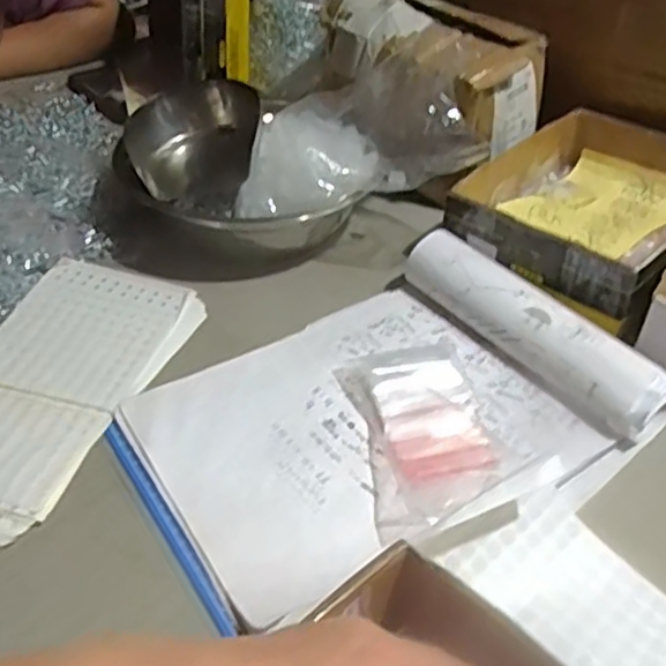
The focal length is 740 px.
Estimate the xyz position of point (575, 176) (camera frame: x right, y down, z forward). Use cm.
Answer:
(25.8, -16.7, 78.3)

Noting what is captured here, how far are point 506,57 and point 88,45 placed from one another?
25.06 inches

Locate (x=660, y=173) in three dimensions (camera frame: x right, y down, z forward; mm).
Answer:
(340, -166, 766)

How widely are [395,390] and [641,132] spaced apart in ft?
1.454

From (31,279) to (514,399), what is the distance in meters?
0.406

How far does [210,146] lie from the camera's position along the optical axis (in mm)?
736

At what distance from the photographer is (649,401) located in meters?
0.501

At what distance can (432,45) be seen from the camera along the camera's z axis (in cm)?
68.4

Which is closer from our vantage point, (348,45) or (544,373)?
(544,373)

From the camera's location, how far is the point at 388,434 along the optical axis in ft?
1.627

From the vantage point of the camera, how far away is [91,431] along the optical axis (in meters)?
0.506

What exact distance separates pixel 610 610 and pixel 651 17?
1.918 feet

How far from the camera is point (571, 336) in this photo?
53.6cm

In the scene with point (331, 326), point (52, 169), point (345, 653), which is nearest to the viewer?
point (345, 653)

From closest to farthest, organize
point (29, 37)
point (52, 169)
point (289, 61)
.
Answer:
1. point (52, 169)
2. point (289, 61)
3. point (29, 37)

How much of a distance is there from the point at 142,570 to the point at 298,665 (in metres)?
0.195

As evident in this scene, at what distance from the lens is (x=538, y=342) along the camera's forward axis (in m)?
0.541

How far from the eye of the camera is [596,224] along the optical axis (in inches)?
27.03

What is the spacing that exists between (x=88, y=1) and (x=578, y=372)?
0.851m

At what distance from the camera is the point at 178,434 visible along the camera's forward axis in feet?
1.656

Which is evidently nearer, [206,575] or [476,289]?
[206,575]

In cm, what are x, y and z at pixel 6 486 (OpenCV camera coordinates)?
(-20.4, 9.5, 46.8)

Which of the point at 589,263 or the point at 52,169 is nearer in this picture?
the point at 589,263
